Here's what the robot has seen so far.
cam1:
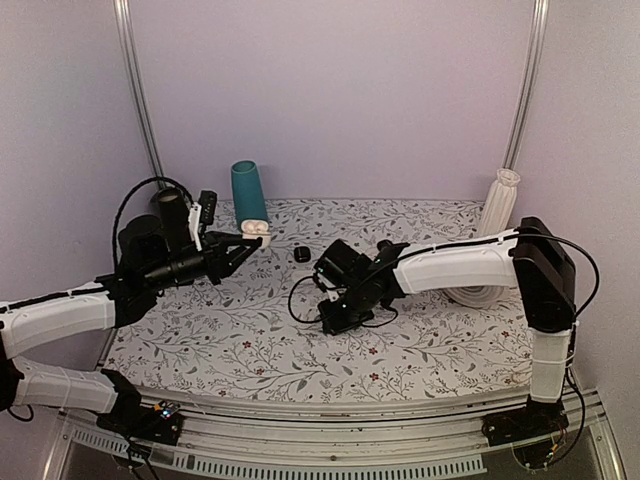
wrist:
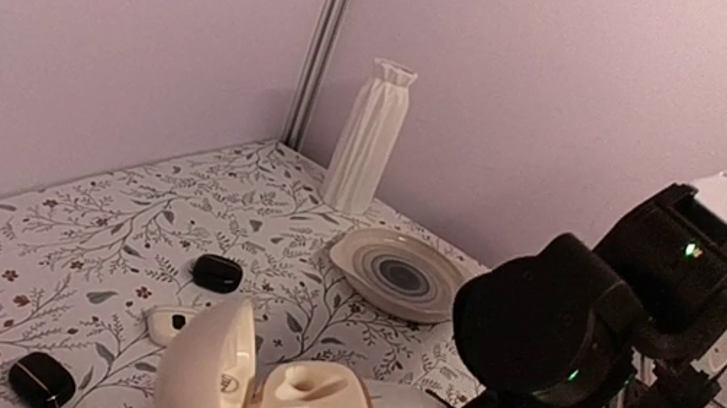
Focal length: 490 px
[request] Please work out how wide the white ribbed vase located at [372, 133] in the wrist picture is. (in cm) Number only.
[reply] 8.1
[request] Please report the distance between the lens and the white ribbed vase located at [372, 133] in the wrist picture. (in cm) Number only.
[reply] 71.0
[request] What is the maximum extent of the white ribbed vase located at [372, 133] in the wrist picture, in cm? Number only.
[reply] 24.1
